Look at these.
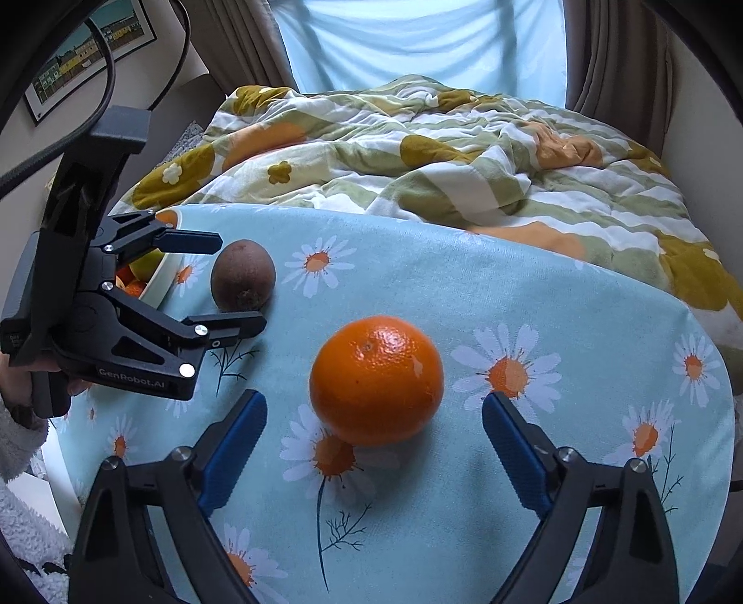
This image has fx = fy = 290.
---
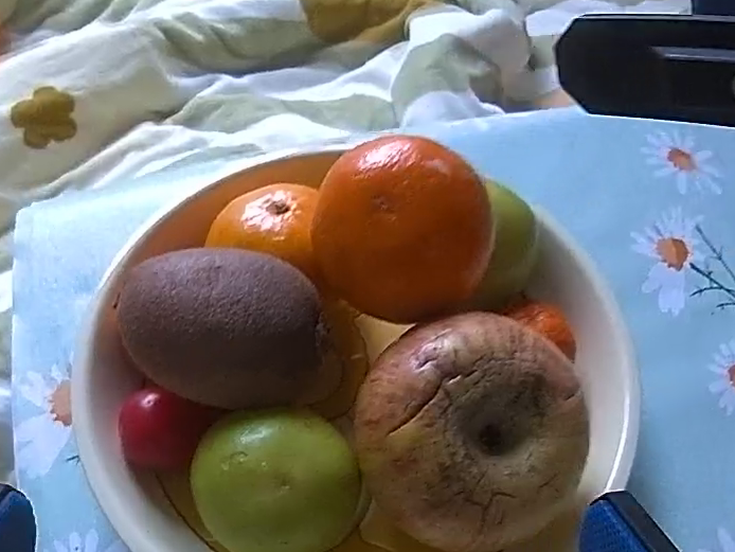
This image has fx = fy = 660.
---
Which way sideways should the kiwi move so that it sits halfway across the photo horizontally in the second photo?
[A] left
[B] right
[B] right
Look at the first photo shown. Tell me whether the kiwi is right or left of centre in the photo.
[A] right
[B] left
[B] left
